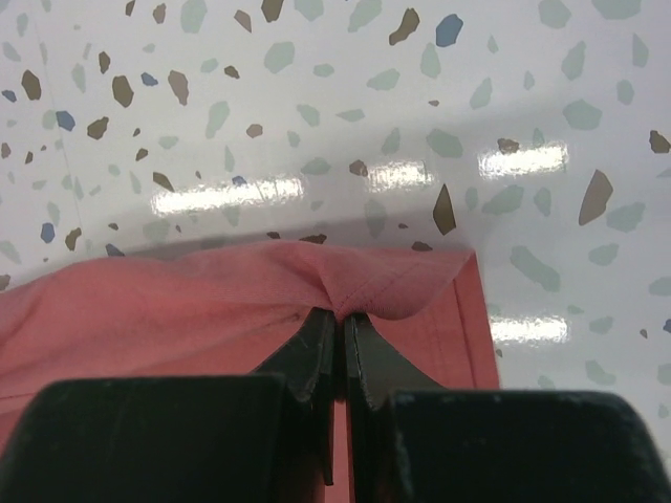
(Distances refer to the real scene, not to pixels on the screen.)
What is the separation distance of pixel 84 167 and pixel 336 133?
0.175m

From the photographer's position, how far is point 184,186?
258 mm

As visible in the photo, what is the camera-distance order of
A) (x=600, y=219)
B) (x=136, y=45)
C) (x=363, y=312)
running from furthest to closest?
1. (x=136, y=45)
2. (x=600, y=219)
3. (x=363, y=312)

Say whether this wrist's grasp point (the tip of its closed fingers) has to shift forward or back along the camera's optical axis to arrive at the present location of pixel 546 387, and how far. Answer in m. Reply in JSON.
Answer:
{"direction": "back", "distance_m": 0.116}

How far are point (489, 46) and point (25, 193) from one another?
1.034 ft

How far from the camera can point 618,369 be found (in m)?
0.219

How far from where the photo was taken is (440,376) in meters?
0.234

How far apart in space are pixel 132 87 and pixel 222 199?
9.0 centimetres

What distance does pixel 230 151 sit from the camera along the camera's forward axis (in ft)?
0.807

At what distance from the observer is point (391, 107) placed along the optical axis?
0.219 metres

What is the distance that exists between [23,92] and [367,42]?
0.233m

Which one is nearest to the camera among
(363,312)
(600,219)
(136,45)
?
(363,312)

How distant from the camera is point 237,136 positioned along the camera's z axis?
0.243 m

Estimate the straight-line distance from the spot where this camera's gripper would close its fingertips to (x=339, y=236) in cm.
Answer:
9.6

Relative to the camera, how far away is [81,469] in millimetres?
30

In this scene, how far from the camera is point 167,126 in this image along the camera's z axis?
25.2cm

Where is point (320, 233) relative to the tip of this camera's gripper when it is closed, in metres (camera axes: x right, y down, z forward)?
(-0.012, -0.032, 0.094)

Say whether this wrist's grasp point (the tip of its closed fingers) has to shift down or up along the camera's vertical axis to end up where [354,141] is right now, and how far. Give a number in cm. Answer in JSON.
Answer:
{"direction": "up", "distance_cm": 8.2}

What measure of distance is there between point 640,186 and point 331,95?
0.534ft

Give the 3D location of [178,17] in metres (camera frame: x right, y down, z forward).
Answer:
(-0.096, -0.140, 0.237)

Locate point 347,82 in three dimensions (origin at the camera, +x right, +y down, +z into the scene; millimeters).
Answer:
(2, -95, 222)

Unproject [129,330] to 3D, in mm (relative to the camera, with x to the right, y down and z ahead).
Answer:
(-118, 40, 224)

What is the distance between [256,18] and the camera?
0.227m

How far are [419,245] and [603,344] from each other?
0.363ft

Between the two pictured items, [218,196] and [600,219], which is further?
[218,196]

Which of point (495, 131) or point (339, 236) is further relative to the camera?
point (339, 236)

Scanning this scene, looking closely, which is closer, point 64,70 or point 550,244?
point 550,244
